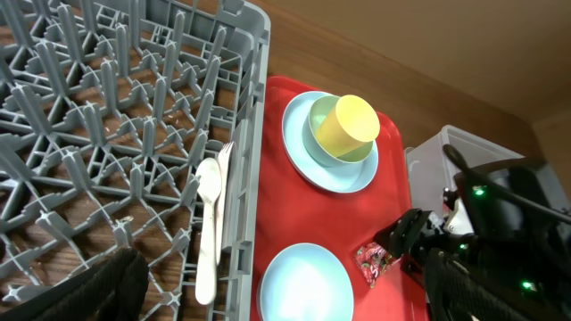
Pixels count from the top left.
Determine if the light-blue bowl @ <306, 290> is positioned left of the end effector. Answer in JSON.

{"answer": false}

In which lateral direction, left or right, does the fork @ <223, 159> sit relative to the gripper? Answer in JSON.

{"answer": "left"}

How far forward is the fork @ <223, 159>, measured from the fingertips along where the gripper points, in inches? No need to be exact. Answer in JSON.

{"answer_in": 10}

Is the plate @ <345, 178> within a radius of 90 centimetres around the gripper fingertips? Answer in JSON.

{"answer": true}

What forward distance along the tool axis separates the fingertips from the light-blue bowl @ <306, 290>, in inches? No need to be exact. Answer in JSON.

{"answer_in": 7}

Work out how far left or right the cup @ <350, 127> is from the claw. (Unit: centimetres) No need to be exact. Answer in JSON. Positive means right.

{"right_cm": 9}

